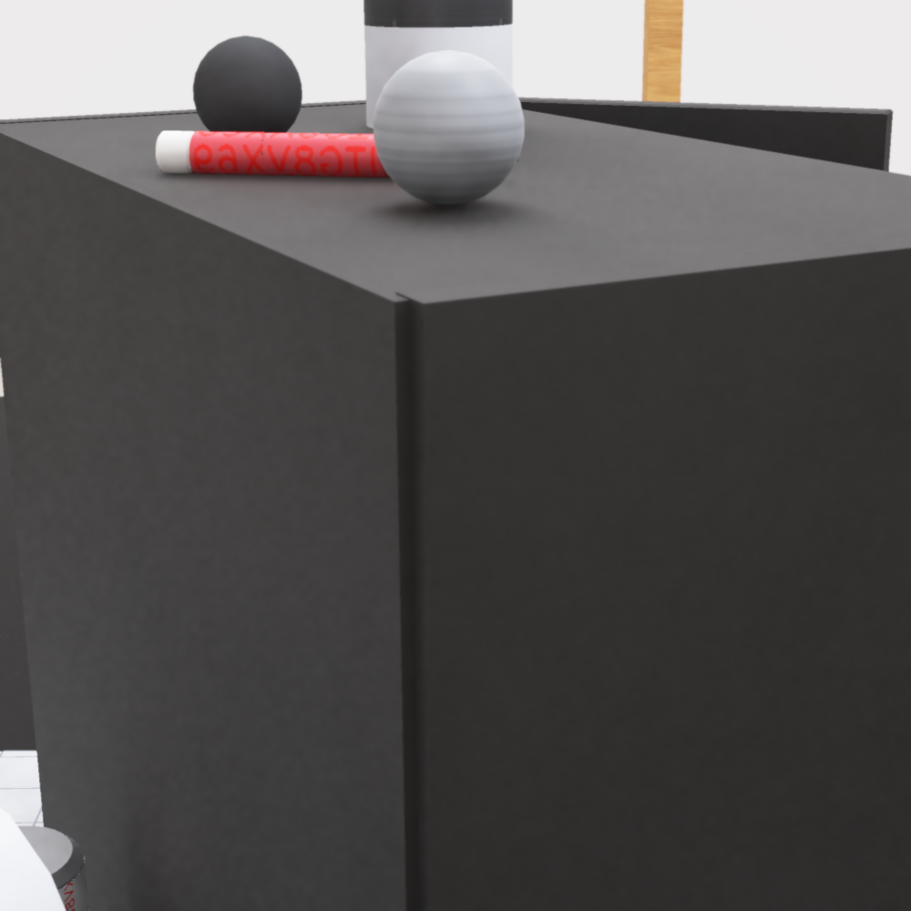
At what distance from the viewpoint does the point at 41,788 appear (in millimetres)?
787

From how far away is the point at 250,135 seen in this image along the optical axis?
531mm

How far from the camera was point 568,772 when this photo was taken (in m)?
0.393

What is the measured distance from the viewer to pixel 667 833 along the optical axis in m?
0.413

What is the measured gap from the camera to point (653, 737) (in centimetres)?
40.2

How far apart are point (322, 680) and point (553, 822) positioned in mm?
69

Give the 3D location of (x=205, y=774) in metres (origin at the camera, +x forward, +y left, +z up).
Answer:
(0.528, 0.080, -0.102)

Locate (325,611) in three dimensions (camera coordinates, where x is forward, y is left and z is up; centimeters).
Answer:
(40.9, 3.2, -3.9)

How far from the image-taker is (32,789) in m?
0.954

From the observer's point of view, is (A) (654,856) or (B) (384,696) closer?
(B) (384,696)

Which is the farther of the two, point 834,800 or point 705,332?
point 834,800

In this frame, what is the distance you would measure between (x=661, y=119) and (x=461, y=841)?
45.5 centimetres

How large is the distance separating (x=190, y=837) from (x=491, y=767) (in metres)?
0.206

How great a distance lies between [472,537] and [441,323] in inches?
1.94

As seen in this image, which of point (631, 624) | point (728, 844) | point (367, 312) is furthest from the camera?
point (728, 844)

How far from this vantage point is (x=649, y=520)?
0.384 m

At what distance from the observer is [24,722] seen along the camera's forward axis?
304.0 cm
